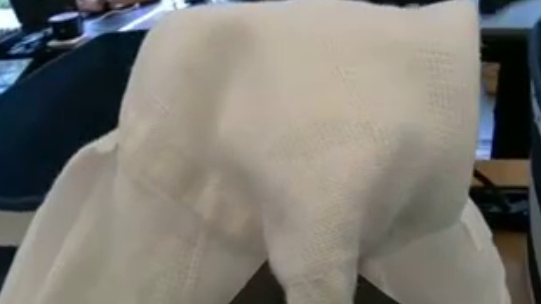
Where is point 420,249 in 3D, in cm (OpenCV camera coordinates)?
(2.8, 1.9, 10.8)

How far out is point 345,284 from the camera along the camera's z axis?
84 millimetres

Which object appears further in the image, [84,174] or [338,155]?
[84,174]

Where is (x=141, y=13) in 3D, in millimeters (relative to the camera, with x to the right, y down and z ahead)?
(-532, -568, 2320)

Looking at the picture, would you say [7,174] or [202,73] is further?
[7,174]

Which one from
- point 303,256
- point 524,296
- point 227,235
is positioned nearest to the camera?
point 303,256

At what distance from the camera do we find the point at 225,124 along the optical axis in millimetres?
107

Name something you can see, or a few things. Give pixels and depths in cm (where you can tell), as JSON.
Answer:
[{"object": "table", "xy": [120, 18]}, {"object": "white garment", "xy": [317, 289], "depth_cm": 8.3}]

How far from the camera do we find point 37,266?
0.12 m

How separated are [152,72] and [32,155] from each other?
1.532 feet

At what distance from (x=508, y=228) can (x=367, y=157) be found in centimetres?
68.1

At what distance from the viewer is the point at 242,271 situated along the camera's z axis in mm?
106

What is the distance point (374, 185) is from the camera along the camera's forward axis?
0.305 ft

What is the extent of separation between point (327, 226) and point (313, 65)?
33mm

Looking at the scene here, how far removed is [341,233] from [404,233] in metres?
0.02

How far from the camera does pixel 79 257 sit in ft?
0.38

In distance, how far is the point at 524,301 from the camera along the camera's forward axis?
596 mm

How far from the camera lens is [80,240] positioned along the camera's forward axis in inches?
4.64
